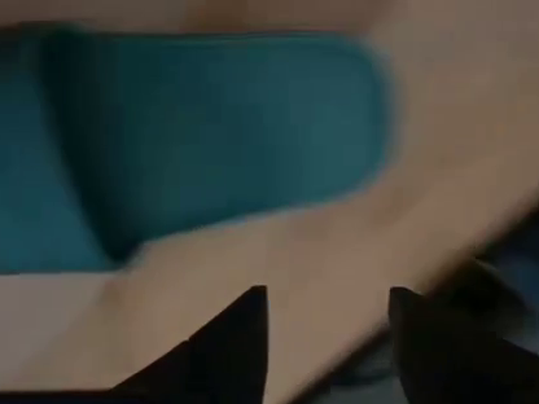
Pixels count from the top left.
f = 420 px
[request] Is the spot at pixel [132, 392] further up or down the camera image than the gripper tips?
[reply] The spot at pixel [132, 392] is further down in the camera image.
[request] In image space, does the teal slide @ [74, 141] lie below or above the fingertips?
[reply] In the picture, the teal slide @ [74, 141] is above the fingertips.
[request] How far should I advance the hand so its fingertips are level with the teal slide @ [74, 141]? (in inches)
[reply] 2.5 in.
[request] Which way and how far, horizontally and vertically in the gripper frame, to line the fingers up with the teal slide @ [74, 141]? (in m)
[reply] It's 0.093 m left and 0.036 m up.
